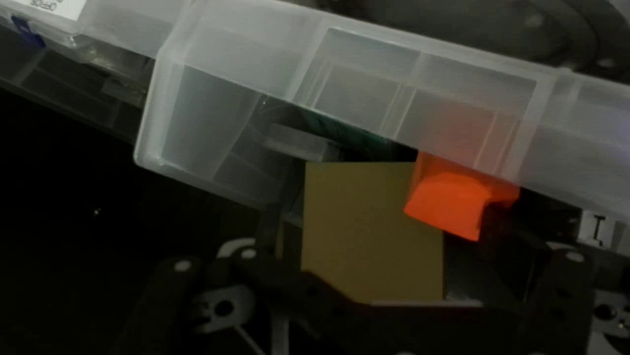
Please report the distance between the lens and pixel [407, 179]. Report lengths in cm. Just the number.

24.5

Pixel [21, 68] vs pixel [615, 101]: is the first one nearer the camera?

no

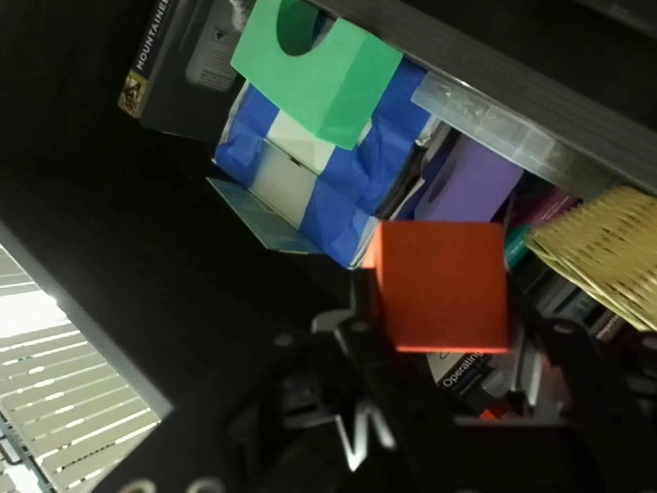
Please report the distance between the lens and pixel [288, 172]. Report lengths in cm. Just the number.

47.4

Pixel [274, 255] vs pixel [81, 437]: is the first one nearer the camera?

yes

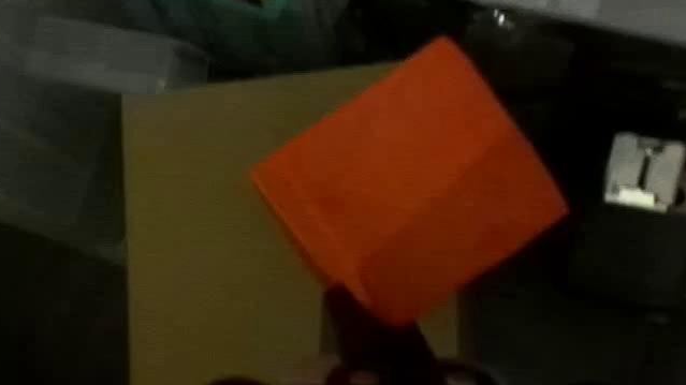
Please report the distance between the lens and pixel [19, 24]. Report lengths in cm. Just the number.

26.5

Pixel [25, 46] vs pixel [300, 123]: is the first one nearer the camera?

no

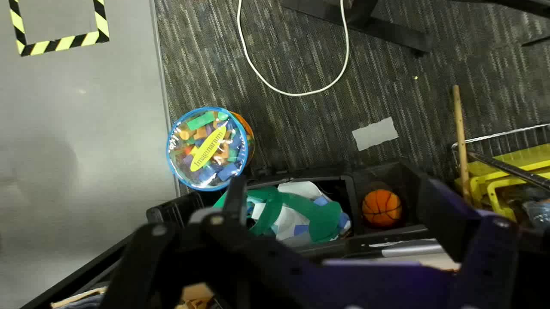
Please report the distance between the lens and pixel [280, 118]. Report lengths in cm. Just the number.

105.7

